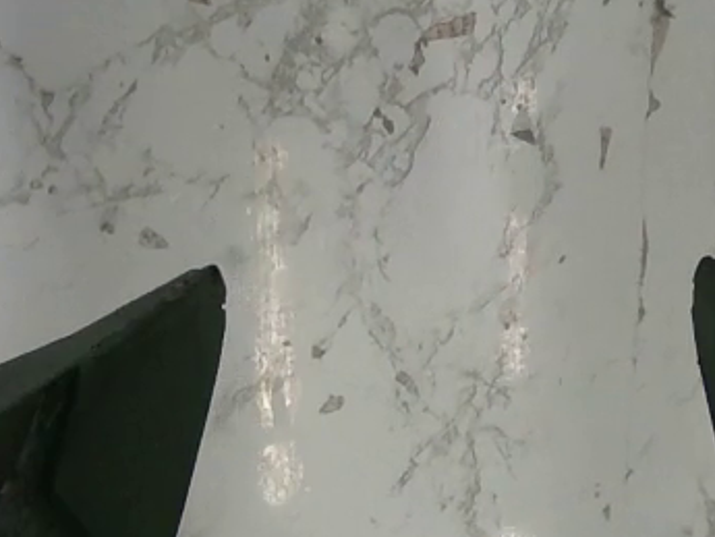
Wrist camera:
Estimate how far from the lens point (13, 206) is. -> 11.4in from the camera.
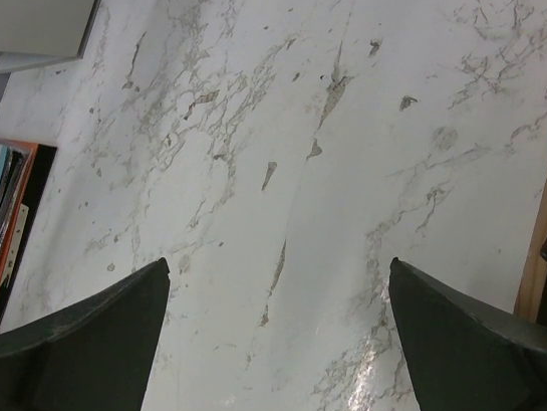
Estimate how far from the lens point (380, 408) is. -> 7.4in from the camera.
